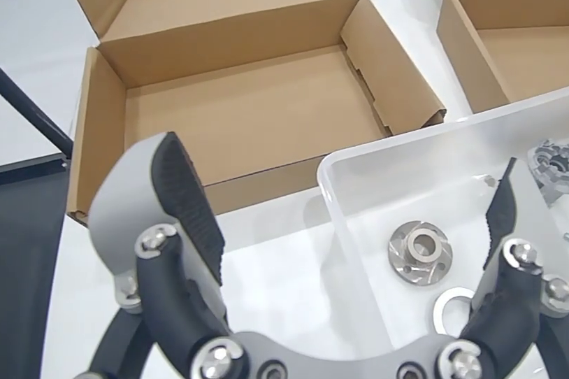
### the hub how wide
5.6cm

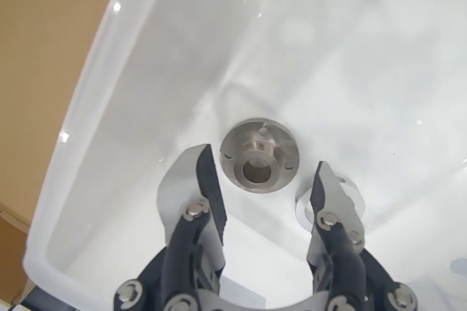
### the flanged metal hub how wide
5.5cm

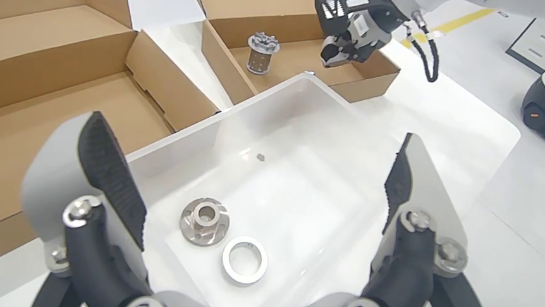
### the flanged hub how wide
5.7cm

